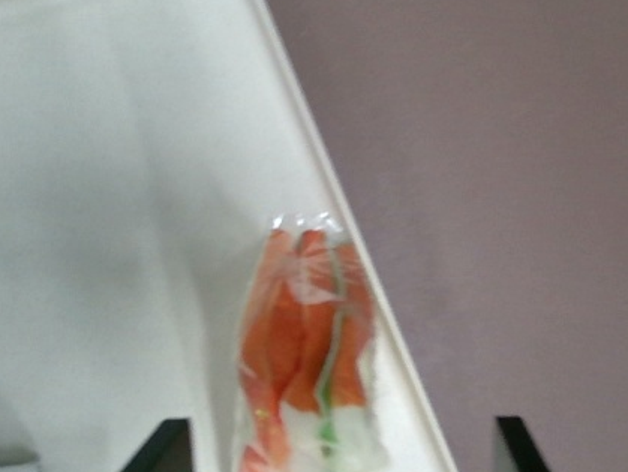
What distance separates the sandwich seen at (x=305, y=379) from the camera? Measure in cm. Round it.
18 cm
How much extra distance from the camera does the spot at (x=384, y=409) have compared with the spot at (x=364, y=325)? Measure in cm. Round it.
7 cm
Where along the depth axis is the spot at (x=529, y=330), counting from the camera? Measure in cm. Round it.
29 cm
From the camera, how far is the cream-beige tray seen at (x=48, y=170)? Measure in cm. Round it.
27 cm
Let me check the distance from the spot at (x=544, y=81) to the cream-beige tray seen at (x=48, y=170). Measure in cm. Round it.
24 cm
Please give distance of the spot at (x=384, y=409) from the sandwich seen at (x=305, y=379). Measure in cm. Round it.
11 cm
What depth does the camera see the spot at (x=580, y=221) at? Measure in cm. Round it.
29 cm
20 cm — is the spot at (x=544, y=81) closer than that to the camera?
no
